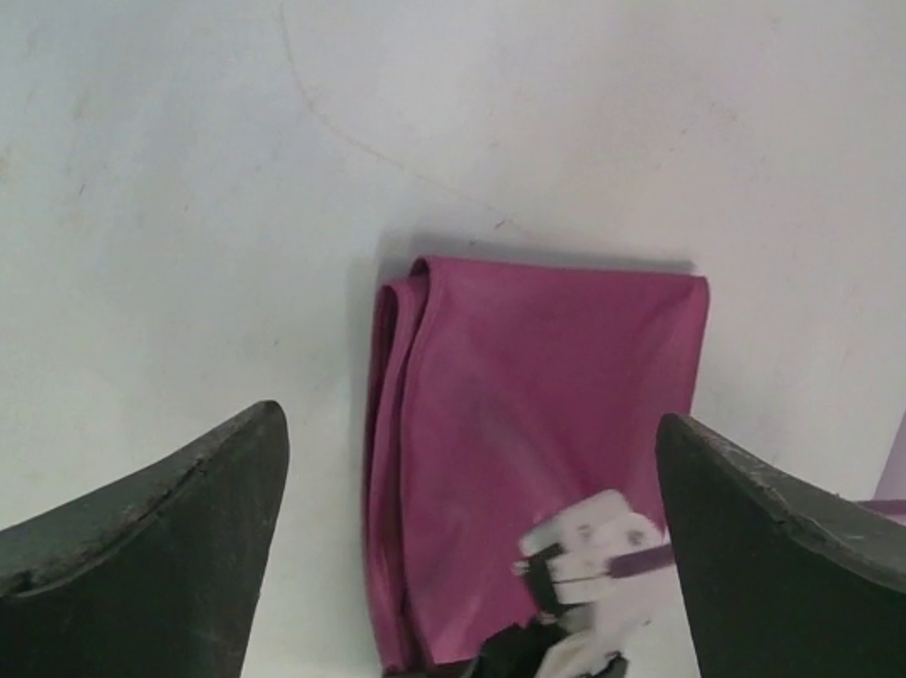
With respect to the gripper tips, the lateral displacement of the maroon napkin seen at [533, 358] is 32 mm right.
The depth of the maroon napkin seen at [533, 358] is 381 mm.
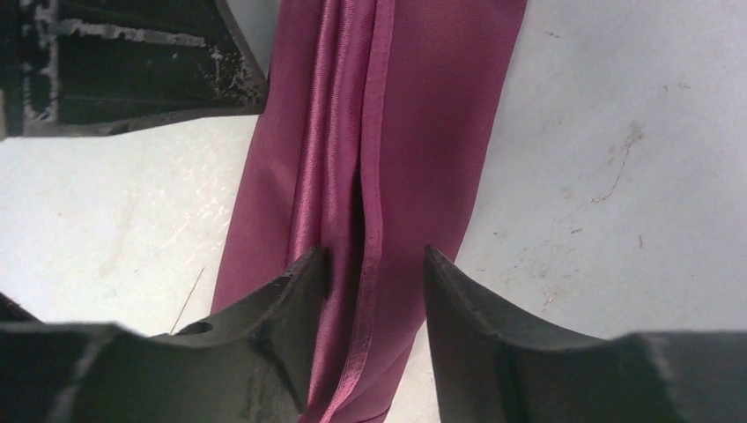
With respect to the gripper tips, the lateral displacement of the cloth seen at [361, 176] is 4 mm left.
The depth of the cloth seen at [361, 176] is 149 mm.
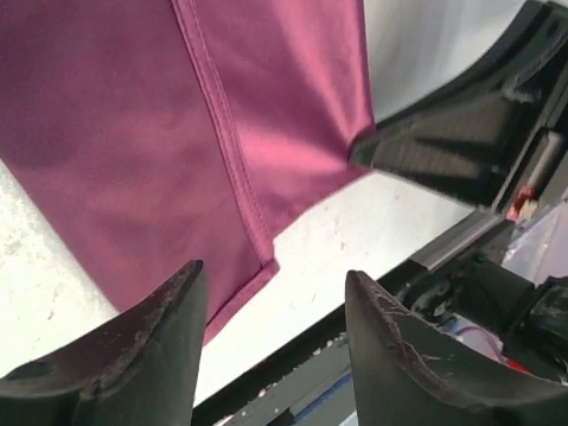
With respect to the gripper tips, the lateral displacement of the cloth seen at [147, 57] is 45 mm left.
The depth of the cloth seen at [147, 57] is 180 mm.
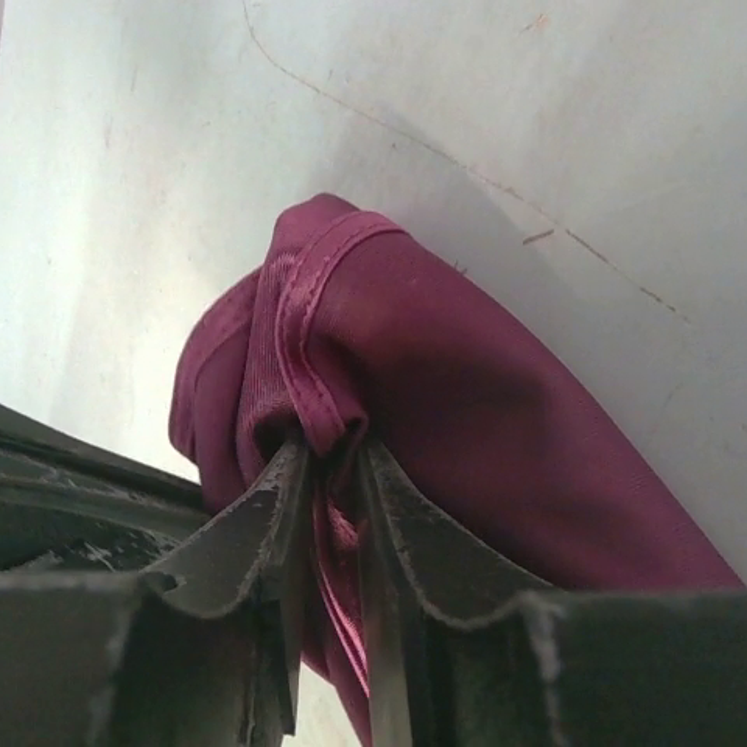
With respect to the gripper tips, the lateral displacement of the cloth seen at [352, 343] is 4 mm right.
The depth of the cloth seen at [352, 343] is 128 mm.
